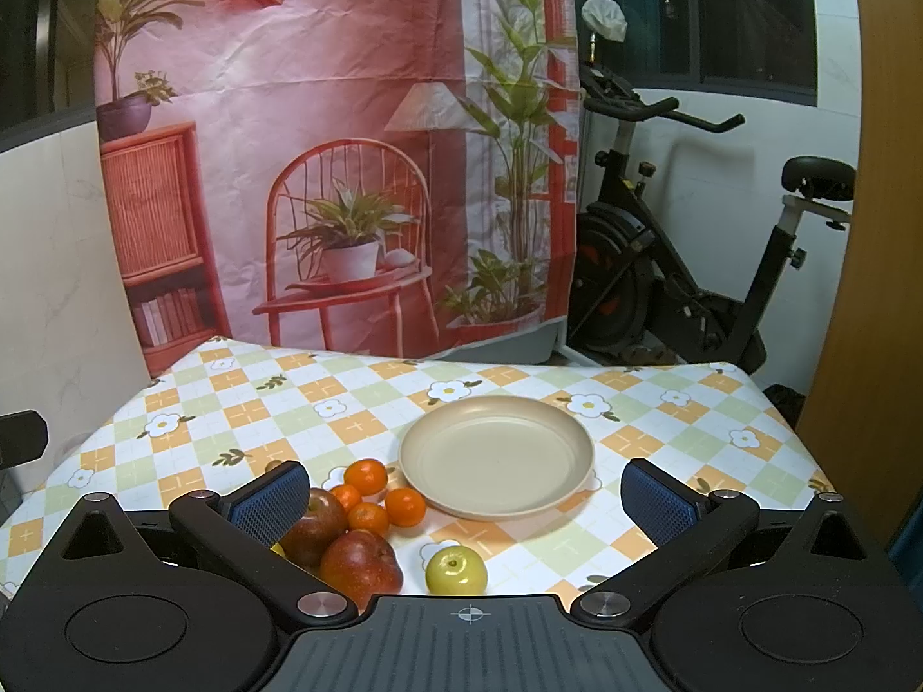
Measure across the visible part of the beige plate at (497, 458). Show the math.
Physical size ≈ 19.7 cm
Edges: (398, 458), (594, 458)
Size in the image = 594 − 398 = 196 px
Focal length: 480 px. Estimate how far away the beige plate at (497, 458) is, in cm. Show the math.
Distance from the camera = focal length × physical size / size in the image = 480 × 19.7 / 196 = 48.2 cm
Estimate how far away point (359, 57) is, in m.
0.910
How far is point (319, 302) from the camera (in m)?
1.099
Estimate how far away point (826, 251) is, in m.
1.092
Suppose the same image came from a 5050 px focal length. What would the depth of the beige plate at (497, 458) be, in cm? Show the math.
Distance from the camera = focal length × physical size / size in the image = 5050 × 19.7 / 196 = 507.6 cm
